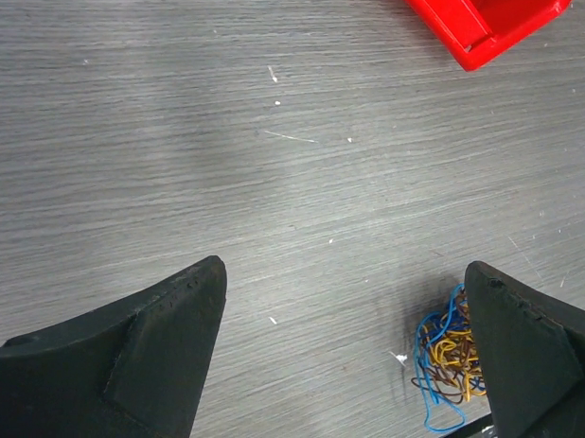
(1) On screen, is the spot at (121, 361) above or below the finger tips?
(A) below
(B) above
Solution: (A) below
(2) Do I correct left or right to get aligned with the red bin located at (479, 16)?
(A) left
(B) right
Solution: (B) right
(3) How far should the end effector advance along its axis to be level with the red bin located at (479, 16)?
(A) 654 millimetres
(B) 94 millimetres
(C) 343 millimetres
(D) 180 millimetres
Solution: (D) 180 millimetres
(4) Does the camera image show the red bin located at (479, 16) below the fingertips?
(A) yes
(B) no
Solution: (B) no
